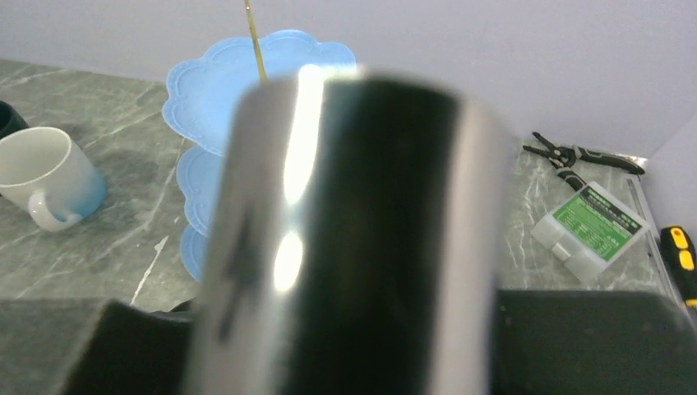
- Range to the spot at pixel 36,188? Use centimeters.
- Its depth is about 37 cm.
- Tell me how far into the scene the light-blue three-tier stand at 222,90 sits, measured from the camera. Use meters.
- About 0.28 m from the camera.
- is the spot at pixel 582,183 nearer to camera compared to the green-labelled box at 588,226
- No.
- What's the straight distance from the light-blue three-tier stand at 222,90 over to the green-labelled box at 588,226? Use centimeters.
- Looks like 43 cm.
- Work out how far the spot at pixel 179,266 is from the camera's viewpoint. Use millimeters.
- Close to 416 mm.
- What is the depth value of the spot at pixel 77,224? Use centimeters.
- I'd say 44 cm.
